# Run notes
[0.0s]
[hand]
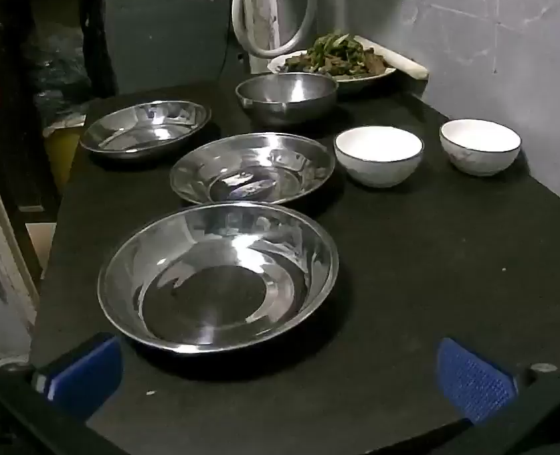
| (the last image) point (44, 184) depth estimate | 184.9 cm |
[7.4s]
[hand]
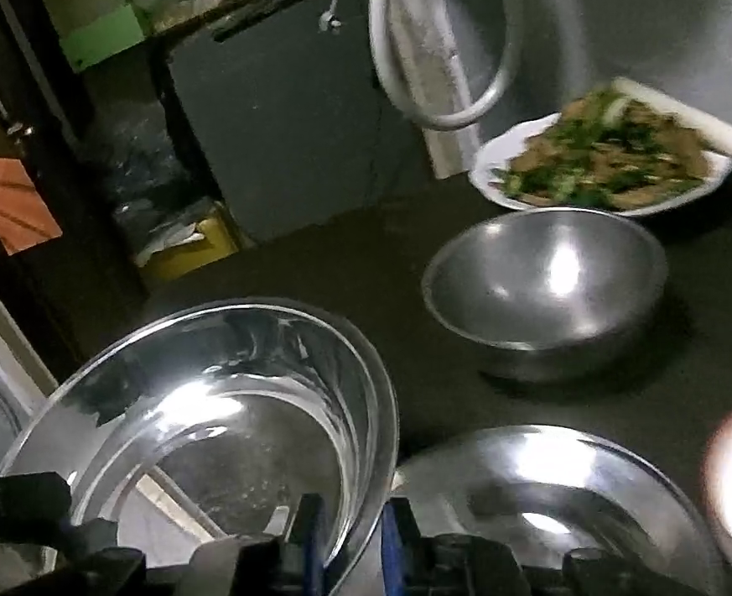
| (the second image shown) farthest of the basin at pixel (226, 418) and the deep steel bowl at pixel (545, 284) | The deep steel bowl |
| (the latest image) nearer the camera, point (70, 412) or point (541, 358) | Point (70, 412) |
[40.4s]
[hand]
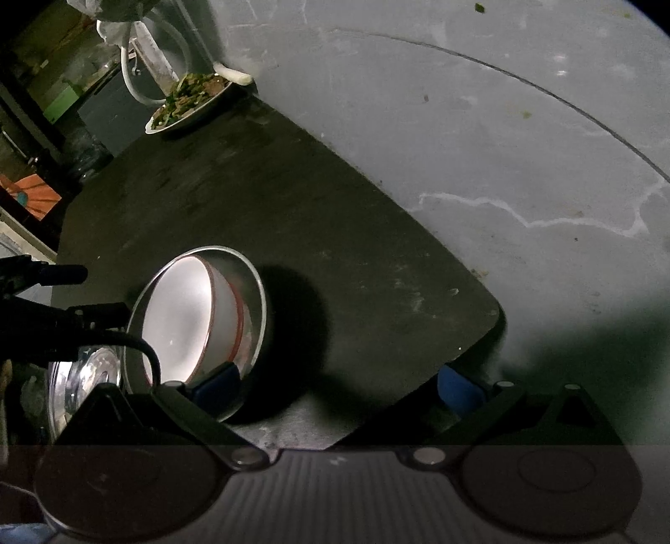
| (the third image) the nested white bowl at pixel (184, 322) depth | 16.2 cm |
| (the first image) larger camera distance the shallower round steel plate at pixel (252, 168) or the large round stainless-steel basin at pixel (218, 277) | The shallower round steel plate |
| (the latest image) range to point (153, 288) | 20.9 cm |
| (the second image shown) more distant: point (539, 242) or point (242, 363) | Point (539, 242) |
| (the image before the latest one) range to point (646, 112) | 40.2 cm |
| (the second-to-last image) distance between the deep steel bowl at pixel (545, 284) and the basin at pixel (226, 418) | 21.4 cm |
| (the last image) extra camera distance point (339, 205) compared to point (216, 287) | 10.4 cm |
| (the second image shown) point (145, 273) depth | 171.8 cm |
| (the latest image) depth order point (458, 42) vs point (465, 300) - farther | Point (465, 300) |
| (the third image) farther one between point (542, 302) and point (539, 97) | Point (542, 302) |
